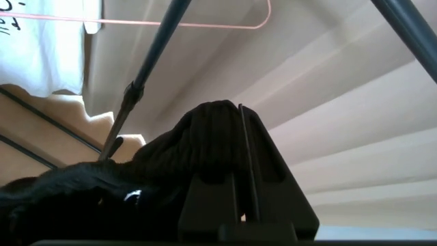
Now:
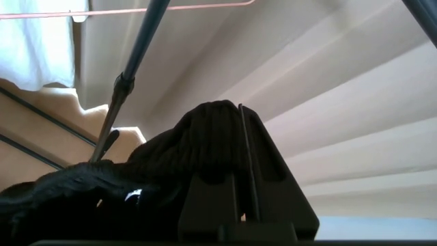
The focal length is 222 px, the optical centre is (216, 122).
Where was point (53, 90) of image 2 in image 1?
[61, 97]
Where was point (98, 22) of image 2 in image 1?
[109, 35]
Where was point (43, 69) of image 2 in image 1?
[54, 76]
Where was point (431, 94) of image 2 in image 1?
[426, 107]
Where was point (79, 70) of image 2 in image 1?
[87, 79]
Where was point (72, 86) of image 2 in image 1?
[80, 93]
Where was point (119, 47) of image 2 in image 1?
[127, 57]
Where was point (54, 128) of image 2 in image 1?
[60, 134]
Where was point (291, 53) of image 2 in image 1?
[292, 66]
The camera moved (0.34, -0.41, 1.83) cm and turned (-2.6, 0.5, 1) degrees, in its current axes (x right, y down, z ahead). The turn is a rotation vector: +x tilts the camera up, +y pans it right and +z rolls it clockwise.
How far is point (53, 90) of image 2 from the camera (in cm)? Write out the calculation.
Match in image 1: (61, 97)
Lens distortion: small
Corrected for the turn = (61, 97) rotated by (2.6, -0.5, -1) degrees = (57, 89)
Parallax in x = 57 - 53 = 4 px, too small to triangulate
Estimated depth ≈ 102.9 cm
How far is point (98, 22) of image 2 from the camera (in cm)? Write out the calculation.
Match in image 1: (109, 35)
Lens distortion: small
Corrected for the turn = (109, 35) rotated by (2.6, -0.5, -1) degrees = (103, 25)
Parallax in x = 103 - 98 = 5 px, too small to triangulate
Estimated depth ≈ 60.2 cm
